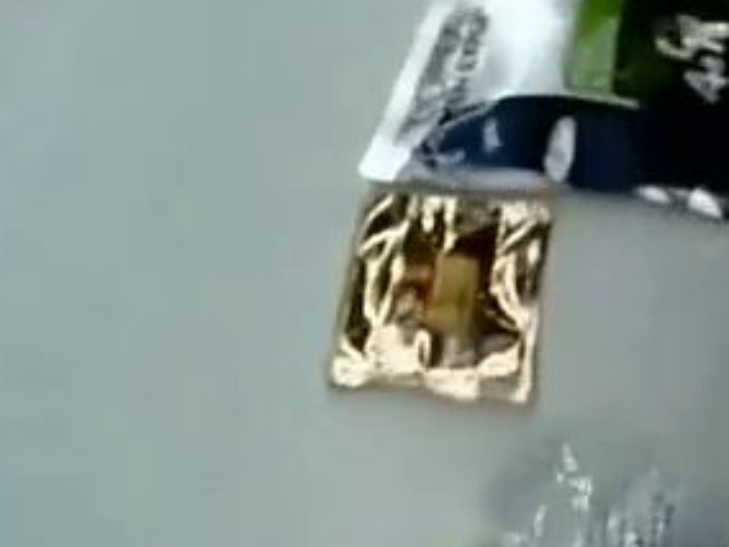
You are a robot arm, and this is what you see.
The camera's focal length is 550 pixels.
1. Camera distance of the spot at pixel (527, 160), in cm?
About 16.9 centimeters
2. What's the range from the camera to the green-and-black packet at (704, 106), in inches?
About 6.1 inches
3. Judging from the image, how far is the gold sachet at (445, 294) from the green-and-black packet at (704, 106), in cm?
About 11.1 centimeters
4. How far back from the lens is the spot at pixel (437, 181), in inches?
About 7.0 inches
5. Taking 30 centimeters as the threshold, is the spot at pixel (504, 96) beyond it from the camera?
No
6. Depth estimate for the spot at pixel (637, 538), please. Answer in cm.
About 11.4 centimeters
